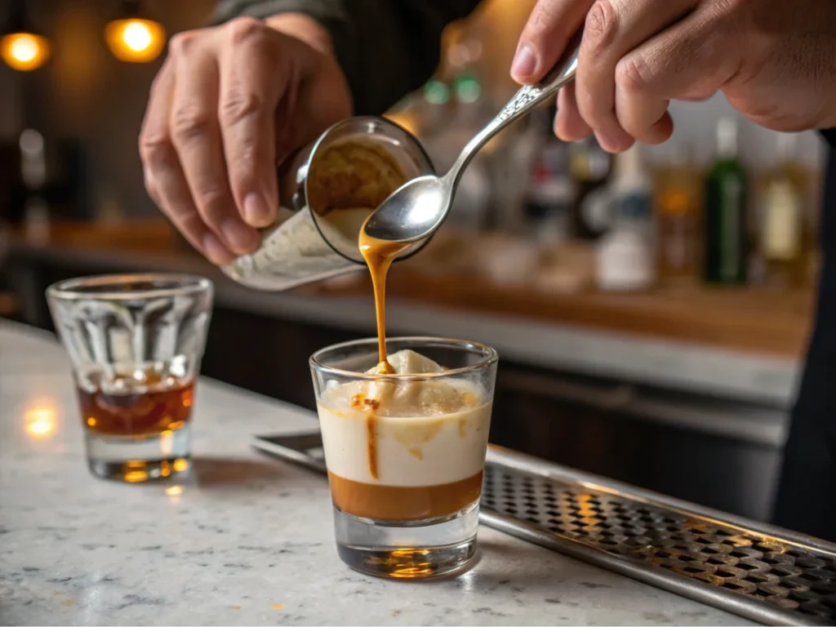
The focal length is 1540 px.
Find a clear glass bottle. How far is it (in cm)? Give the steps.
Pixel: (785, 220)
Edges: (785, 133), (785, 288)
Apparent span = 288 - 133 = 155 px
Actual span: about 27.0 cm
Depth = focal length * actual span / apparent span = 1540 * 27.0 / 155 = 268.3 cm
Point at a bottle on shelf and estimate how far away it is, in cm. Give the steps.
Pixel: (727, 211)
Edges: (725, 283), (727, 117)
Apparent span = sqrt((727 - 725)^2 + (283 - 117)^2) = 166 px
Actual span: about 29.0 cm
Depth = focal length * actual span / apparent span = 1540 * 29.0 / 166 = 269.0 cm
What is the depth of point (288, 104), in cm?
148.0
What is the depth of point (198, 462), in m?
1.429
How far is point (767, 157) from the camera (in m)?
2.835
